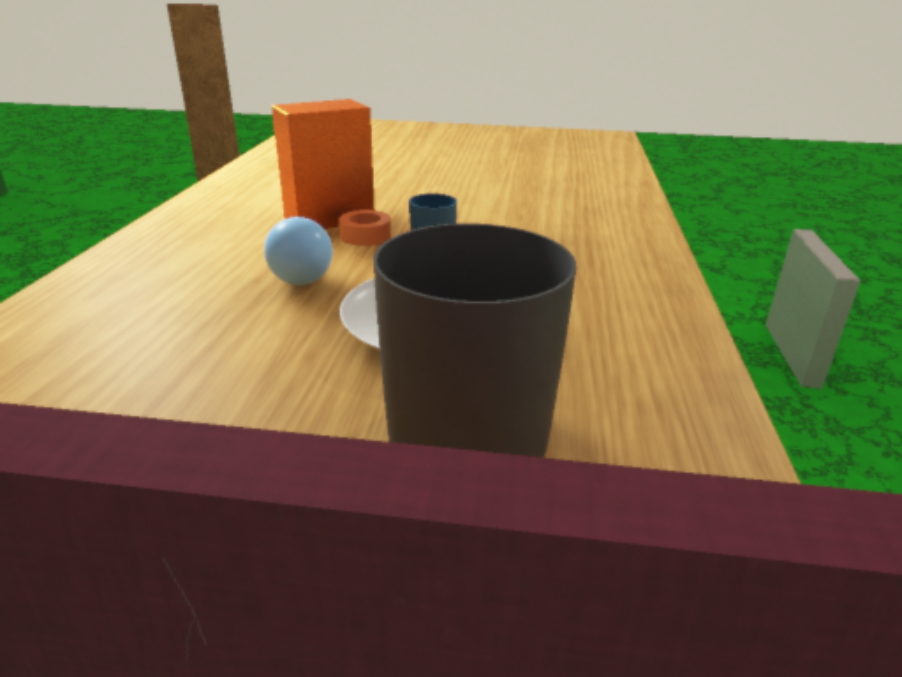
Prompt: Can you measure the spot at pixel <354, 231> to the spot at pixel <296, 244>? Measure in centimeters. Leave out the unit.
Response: 11.8

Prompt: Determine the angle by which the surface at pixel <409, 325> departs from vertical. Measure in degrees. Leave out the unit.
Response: 1

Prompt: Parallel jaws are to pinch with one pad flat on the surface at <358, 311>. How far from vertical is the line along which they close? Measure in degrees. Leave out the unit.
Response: 32

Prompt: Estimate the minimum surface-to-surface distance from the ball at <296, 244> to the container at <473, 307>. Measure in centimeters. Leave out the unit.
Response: 17.2

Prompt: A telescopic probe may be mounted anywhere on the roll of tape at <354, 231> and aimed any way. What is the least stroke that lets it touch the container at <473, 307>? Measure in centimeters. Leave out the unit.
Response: 25.8

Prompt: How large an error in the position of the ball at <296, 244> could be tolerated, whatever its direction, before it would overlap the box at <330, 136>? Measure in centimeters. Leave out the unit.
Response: 9.1

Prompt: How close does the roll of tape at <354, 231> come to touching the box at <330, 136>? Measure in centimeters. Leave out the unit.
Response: 1.2

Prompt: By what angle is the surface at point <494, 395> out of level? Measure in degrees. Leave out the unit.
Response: 88

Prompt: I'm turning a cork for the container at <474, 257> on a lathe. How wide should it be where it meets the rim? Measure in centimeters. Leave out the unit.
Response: 9.9

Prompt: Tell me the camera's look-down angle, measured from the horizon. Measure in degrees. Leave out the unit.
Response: 30

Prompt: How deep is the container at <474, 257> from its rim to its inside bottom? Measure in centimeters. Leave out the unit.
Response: 10.7

